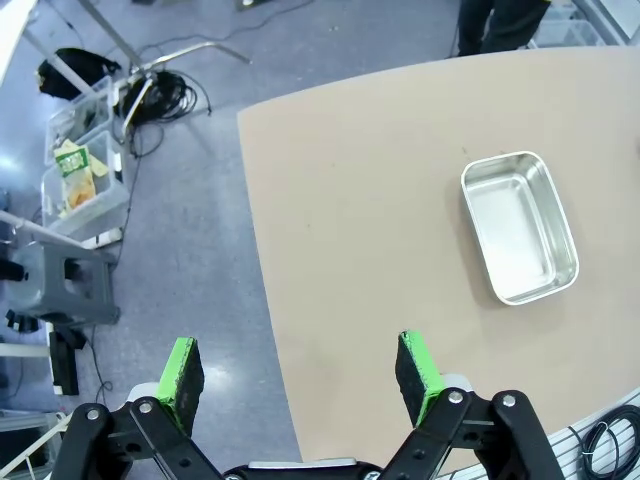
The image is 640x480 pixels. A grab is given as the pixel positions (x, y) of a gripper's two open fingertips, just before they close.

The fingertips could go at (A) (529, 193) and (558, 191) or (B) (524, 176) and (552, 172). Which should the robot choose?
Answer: A

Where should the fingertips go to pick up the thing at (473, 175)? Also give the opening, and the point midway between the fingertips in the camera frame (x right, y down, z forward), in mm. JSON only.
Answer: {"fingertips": [[541, 229], [568, 221]], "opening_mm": 49, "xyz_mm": [328, -27, 432]}

